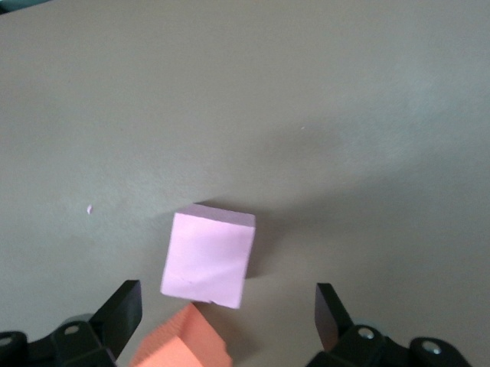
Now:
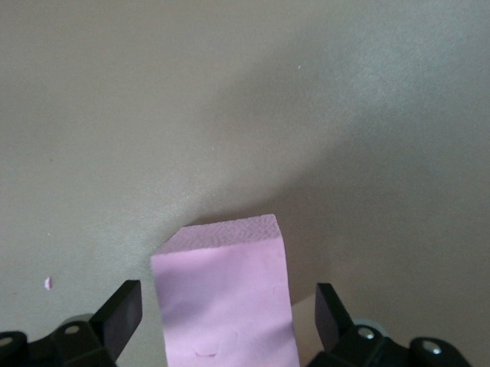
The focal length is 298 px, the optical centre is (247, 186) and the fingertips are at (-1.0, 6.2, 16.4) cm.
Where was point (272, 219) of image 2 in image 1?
[252, 217]
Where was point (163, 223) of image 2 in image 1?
[180, 196]
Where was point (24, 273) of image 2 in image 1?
[76, 196]
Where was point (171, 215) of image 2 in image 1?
[187, 193]
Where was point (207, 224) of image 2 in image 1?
[209, 207]
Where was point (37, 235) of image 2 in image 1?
[93, 175]
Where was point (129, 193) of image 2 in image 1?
[163, 168]
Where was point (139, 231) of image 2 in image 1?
[163, 196]
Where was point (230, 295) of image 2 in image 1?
[213, 250]
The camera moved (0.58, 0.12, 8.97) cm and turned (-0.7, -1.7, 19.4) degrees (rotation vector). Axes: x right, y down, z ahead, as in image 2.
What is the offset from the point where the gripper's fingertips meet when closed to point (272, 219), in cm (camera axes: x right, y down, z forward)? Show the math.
In image 1: (252, 217)
Lens distortion: small
Without the rotation = (252, 217) rotated by (0.7, 1.7, -19.4) degrees = (270, 209)
Shift in y = 209 - 219 = -10 px
Pixels from centre = 209 - 186 = 23 px
Depth = (focal length · move down - pixels from centre · move ahead) / shift = (298 · 0.12 - 23 · 8.97) / (-10) = (35.76 - 206.31) / (-10) = -170.55 / (-10) = 17.1 cm
Right of the camera = (x - centre x) · depth / focal length = (272 - 247) · 17.1 / 298 = 1.4 cm
Down from the camera = (y - centre y) · depth / focal length = (219 - 186) · 17.1 / 298 = 1.9 cm
From the fingertips = (right, down, depth) - fingertips = (1.4, 1.9, 17.1) - (-1.0, 6.2, 16.4) = (2.4, -4.3, 0.7) cm
If I closed now, would that point be between the fingertips? no
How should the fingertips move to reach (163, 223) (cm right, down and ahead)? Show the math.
In image 1: (180, 196)
Lens distortion: small
Without the rotation = (180, 196) rotated by (0.7, 1.7, -19.4) degrees = (196, 212)
Shift in x = 196 - 163 = 33 px
Pixels from centre = 196 - 247 = -51 px
Depth = (focal length · move right - pixels from centre · move ahead) / shift = (298 · 0.58 - (-51) · 8.97) / 33 = (172.84 - (-457.47)) / 33 = 630.31 / 33 = 19.1 cm
Right of the camera = (x - centre x) · depth / focal length = (163 - 247) · 19.1 / 298 = -5.4 cm
Down from the camera = (y - centre y) · depth / focal length = (223 - 186) · 19.1 / 298 = 2.4 cm
From the fingertips = (right, down, depth) - fingertips = (-5.4, 2.4, 19.1) - (-1.0, 6.2, 16.4) = (-4.4, -3.8, 2.7) cm
If I closed now, would that point be between the fingertips? no
